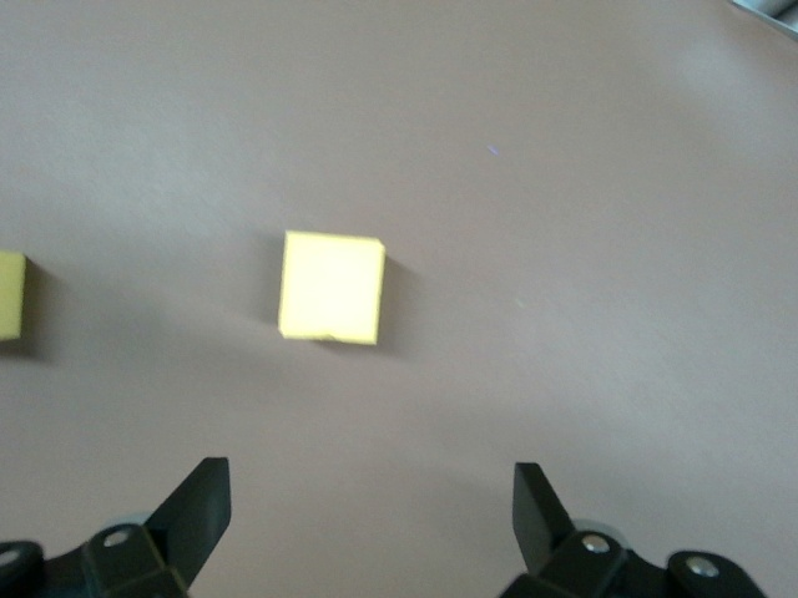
Drag the yellow block at column 13, row 262 horizontally toward the nearest side edge of the frame. Which of its sides is at the front, right or left? Answer in JSON.
Answer:
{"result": "left"}
If the gripper visits the yellow block at column 13, row 262 and then comes home, is the homeward part of the trip rightward as seen from the wrist camera? Answer in JSON.
Answer:
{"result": "yes"}
